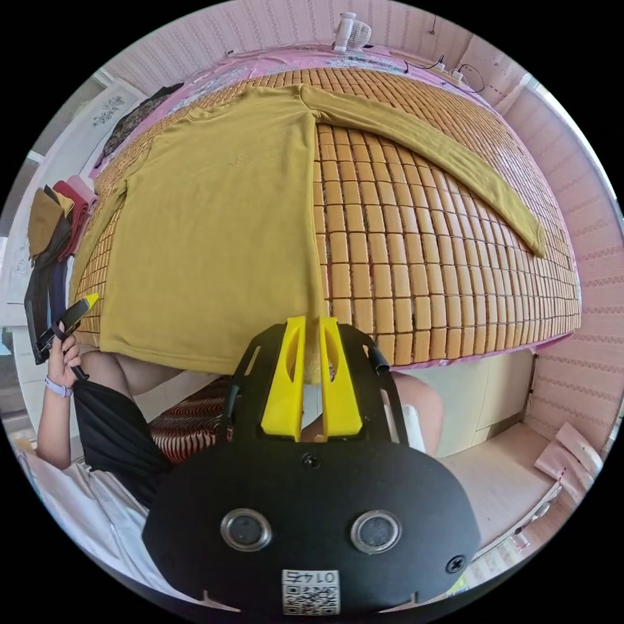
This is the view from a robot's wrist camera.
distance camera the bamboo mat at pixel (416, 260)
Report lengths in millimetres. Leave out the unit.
201
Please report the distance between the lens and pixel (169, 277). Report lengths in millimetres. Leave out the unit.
223
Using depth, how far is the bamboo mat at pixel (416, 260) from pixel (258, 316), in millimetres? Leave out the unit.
207
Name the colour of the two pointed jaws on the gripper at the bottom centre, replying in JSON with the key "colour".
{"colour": "yellow"}
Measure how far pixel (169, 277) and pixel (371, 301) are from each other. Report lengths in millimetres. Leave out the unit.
286
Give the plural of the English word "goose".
Geese
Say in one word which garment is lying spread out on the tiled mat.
Shirt
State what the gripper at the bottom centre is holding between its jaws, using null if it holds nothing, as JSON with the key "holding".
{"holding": null}
